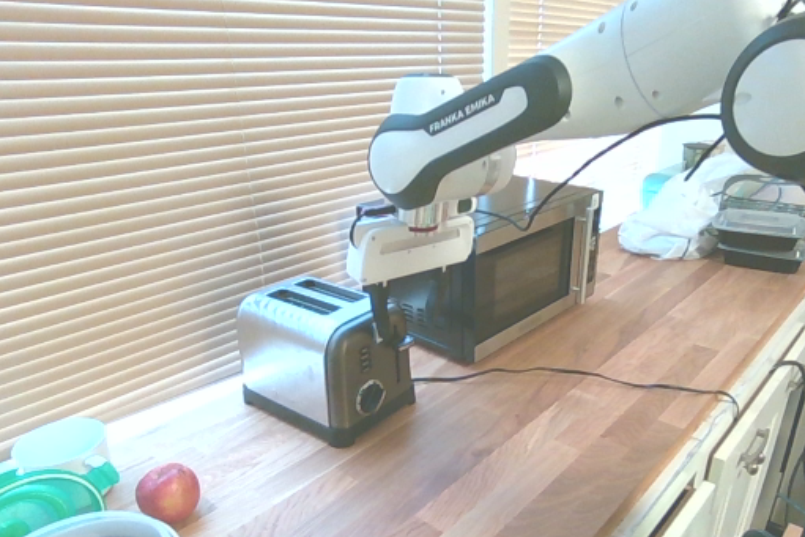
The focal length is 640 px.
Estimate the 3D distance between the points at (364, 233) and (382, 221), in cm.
3.4
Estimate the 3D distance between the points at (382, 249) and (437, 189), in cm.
16.4
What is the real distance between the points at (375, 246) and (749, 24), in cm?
47.9
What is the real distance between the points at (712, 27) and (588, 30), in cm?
11.2
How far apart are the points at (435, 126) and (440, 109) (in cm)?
1.7
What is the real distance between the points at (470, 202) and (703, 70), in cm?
41.4
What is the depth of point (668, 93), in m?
0.52
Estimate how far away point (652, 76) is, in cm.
51.3
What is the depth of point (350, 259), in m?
0.82
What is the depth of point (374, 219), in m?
0.81
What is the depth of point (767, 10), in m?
0.46
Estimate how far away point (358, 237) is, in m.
0.80
